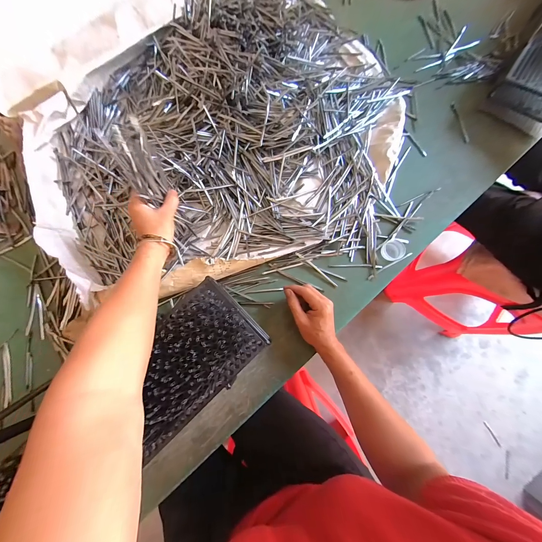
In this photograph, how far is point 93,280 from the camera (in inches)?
17.20

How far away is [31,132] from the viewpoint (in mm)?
441

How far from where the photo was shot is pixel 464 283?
67.9 centimetres

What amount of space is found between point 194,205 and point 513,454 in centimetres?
162.6

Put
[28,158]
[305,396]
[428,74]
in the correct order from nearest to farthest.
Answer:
[28,158], [428,74], [305,396]

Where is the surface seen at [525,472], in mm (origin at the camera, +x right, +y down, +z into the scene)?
(1100, 872, 997)

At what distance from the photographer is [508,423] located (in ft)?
3.38

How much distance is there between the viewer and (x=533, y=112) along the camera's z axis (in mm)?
498

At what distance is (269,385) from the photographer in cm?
41.9

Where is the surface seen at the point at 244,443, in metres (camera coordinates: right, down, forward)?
(-0.059, 0.378, 0.504)

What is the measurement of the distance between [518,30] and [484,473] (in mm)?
1508

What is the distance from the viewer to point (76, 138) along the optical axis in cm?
50.1

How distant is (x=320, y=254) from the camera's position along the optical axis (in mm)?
458

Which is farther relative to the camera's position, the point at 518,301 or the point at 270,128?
the point at 518,301

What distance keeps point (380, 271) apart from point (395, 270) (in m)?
0.03

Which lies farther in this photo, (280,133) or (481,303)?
(481,303)

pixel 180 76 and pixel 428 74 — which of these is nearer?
pixel 180 76

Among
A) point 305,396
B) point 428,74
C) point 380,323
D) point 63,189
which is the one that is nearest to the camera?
point 63,189

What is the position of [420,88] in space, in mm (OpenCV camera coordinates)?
(354, -432, 547)

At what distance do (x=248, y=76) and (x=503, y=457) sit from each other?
5.511ft

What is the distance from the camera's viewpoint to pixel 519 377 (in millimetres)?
1066

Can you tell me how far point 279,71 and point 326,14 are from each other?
0.25 meters

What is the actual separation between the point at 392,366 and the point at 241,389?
2.822 feet
